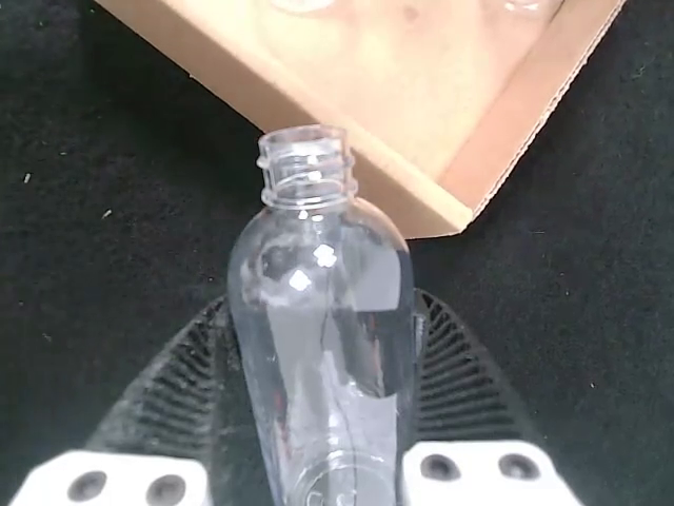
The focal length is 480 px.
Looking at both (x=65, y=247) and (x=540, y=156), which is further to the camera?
(x=540, y=156)

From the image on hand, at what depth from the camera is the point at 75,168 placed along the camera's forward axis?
0.173 metres

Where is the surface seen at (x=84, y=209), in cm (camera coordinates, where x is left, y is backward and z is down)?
(8.9, -17.3, -1.4)

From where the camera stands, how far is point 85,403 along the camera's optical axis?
0.169 metres

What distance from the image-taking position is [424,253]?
0.633ft

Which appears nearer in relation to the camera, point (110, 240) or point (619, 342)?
point (110, 240)

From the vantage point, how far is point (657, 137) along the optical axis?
0.214 metres

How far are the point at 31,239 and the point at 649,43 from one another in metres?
0.270

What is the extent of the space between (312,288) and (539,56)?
138mm

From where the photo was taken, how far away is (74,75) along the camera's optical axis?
6.87 inches

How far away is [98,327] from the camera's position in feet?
0.563

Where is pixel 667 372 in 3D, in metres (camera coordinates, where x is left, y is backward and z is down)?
(-0.146, -0.208, 0.054)

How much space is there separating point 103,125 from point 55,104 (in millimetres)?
18

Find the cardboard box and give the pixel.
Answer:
(400,95)

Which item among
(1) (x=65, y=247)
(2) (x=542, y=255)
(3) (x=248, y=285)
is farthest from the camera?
(2) (x=542, y=255)

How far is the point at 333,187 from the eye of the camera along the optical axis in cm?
13.3

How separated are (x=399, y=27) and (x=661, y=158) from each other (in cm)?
13.1

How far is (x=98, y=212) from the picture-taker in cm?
17.4
